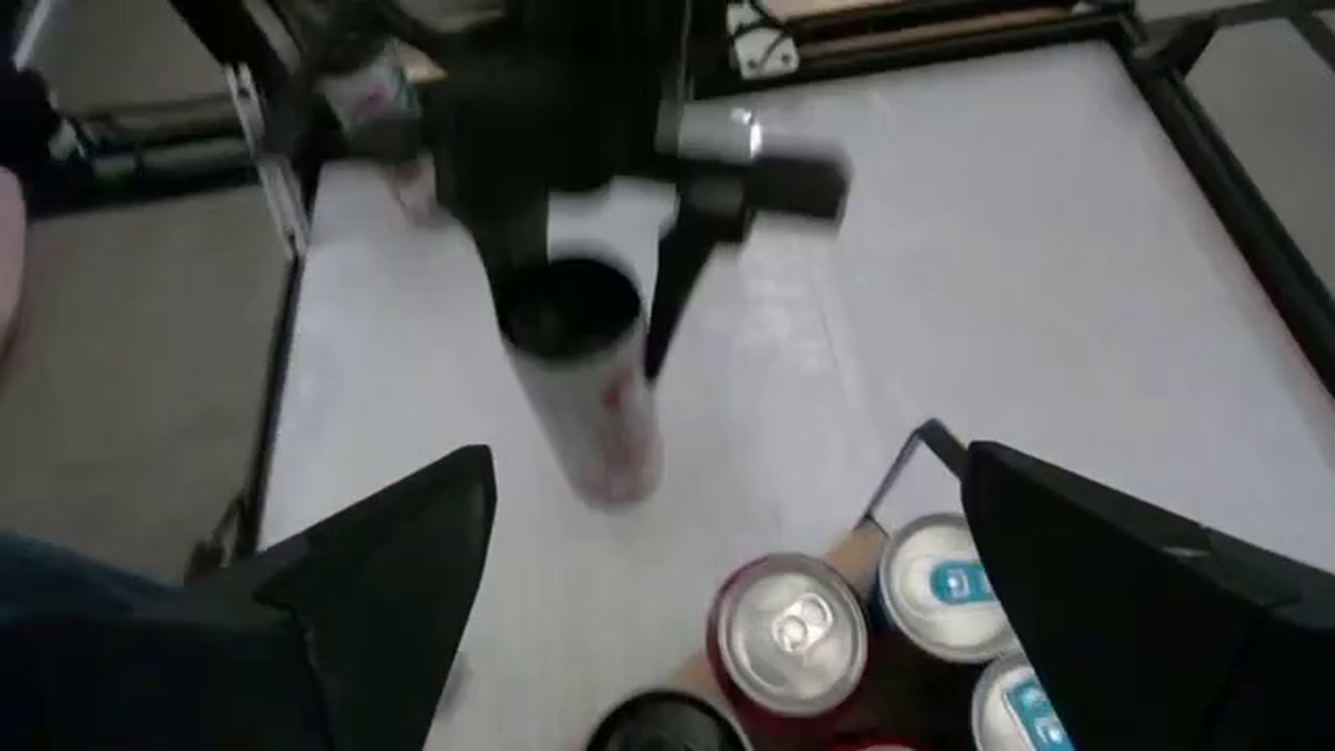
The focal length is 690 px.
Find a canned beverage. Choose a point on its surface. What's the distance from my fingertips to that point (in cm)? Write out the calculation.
Where the fingertips would meet: at (728, 492), depth ≈ 10.9 cm
Canned beverage: at (785, 647), depth ≈ 25.2 cm
Ahead = object depth - fingertip depth = 25.2 - 10.9 = 14.3 cm
Right of the fingertips ≈ 3.5 cm
Down from the fingertips ≈ 8.2 cm
Straight-line distance = sqrt(ahead^2 + right^2 + down^2) = sqrt(14.3^2 + 3.5^2 + 8.2^2) = 16.9 cm
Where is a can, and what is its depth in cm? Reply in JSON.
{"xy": [1004, 718], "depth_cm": 22.4}
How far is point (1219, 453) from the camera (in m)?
0.43
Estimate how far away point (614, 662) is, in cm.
41.2
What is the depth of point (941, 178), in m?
0.55
